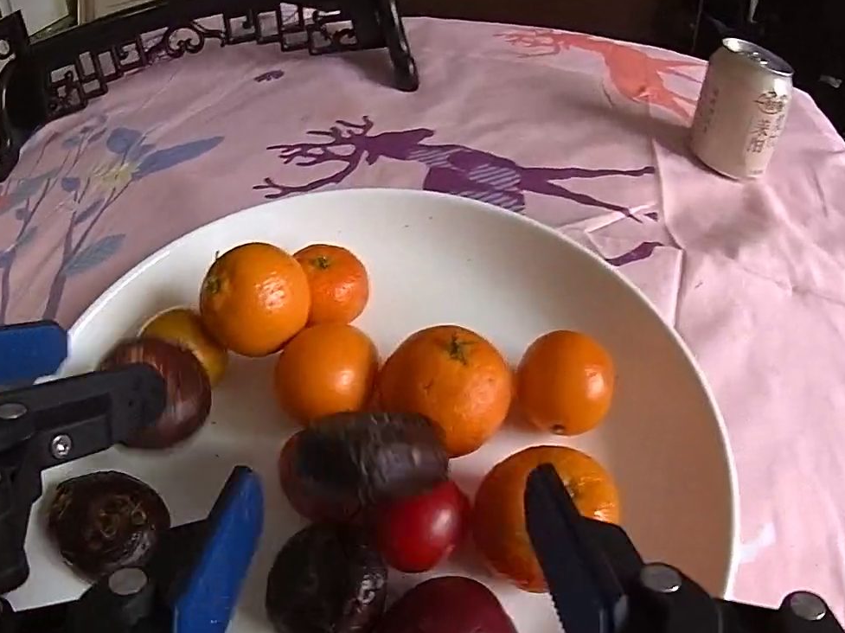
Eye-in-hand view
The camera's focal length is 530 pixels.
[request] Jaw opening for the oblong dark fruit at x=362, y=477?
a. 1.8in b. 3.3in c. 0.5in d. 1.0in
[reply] d
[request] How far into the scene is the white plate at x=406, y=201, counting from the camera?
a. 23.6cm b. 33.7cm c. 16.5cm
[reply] a
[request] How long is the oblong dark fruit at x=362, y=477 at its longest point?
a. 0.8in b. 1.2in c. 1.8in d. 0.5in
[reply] c
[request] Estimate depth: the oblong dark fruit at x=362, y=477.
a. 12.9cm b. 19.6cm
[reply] a
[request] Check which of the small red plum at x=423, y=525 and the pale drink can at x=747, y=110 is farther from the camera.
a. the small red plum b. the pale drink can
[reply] b
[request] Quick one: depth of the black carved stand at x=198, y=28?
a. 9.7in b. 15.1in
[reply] b
